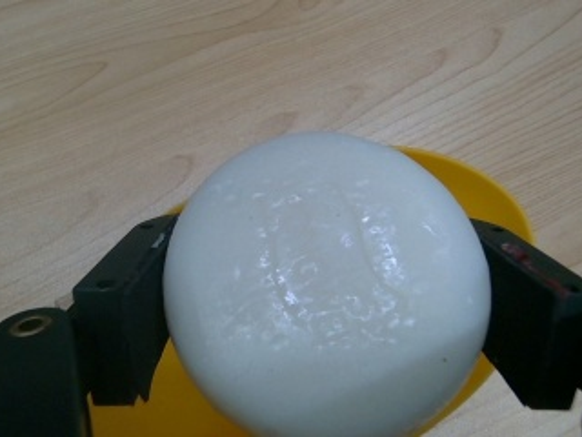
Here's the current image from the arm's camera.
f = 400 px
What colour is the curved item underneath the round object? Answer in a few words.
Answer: Bright yellow
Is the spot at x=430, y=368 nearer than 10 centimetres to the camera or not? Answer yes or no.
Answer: yes
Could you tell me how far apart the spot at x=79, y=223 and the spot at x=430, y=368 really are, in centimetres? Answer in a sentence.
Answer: Taking depth into account, the spot at x=79, y=223 and the spot at x=430, y=368 are 14.5 centimetres apart.
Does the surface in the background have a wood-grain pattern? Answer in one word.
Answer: Yes
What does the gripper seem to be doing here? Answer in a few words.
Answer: Gripping a round white object
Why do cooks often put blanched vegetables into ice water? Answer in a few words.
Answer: To stop them cooking
